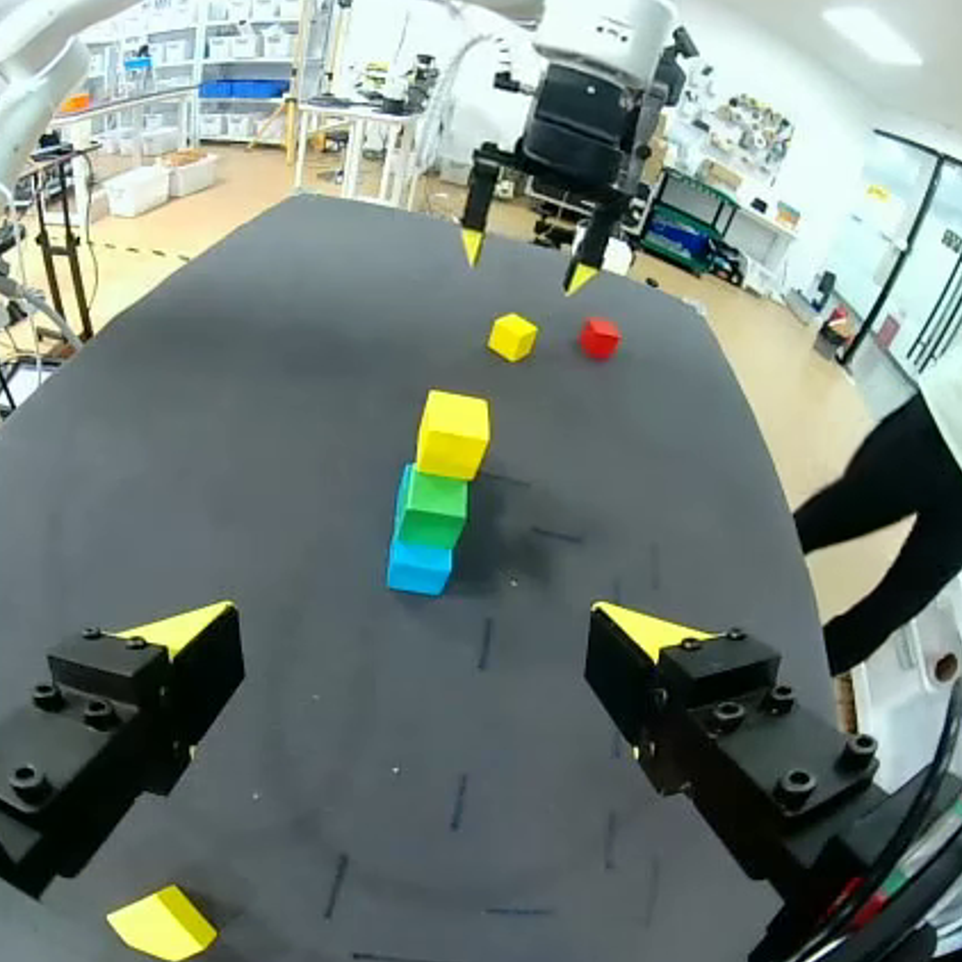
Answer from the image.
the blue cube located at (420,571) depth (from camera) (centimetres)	25
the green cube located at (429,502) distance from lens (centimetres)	23
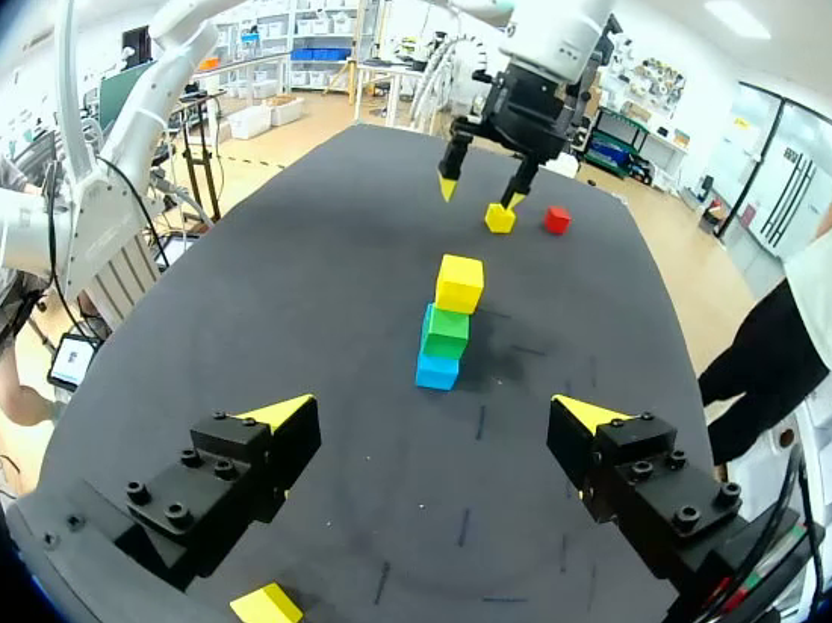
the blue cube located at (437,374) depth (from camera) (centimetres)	25
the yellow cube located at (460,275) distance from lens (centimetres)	23
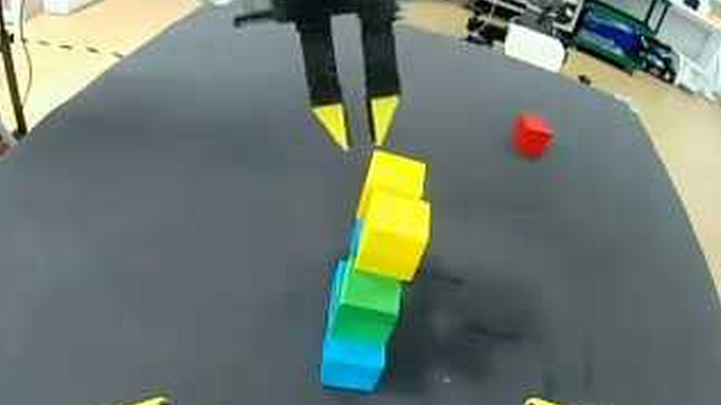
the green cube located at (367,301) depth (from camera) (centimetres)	23
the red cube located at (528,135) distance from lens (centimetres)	47
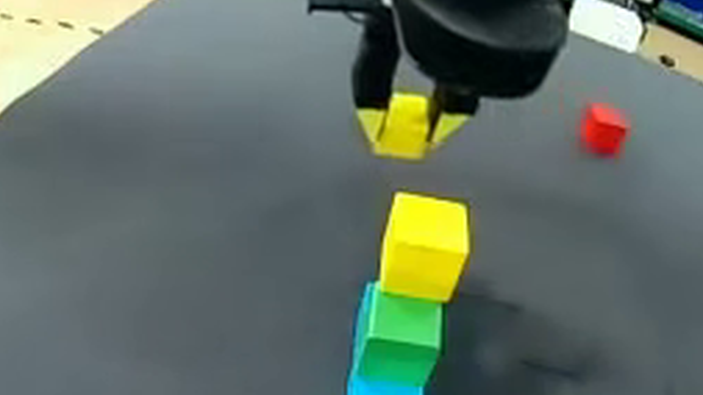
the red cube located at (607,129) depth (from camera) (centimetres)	47
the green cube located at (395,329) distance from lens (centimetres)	23
